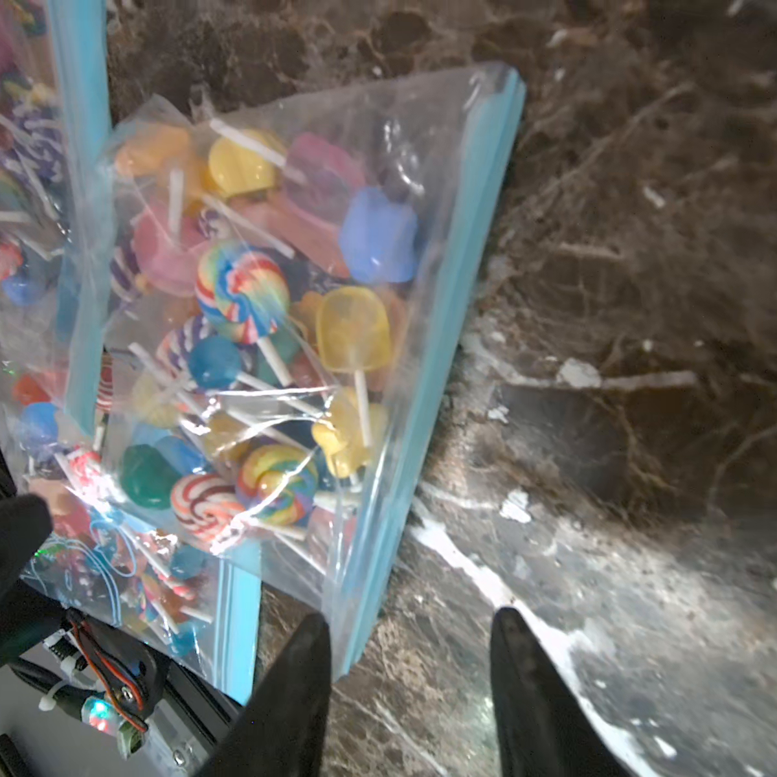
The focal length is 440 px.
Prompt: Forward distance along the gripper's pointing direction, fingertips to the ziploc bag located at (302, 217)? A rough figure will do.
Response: 5 cm

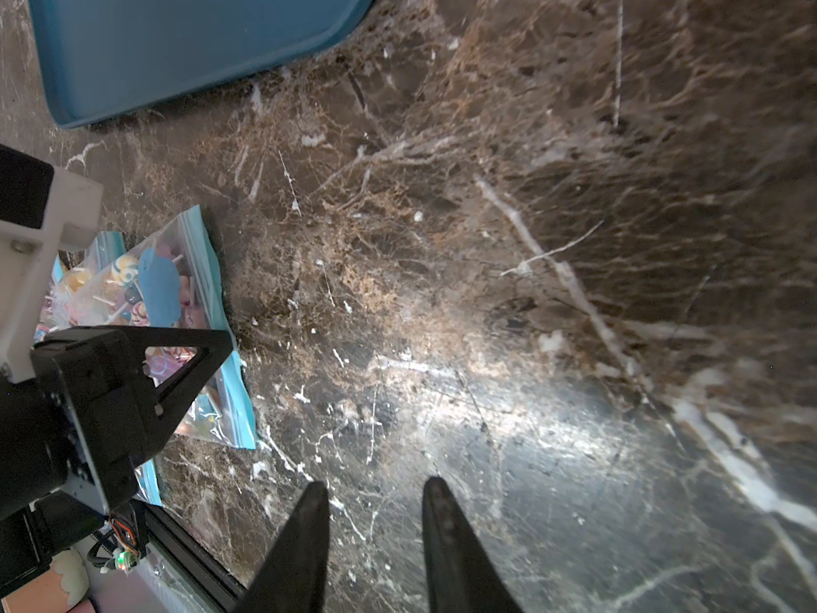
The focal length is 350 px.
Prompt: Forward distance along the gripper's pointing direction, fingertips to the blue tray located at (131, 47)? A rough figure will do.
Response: 23 cm

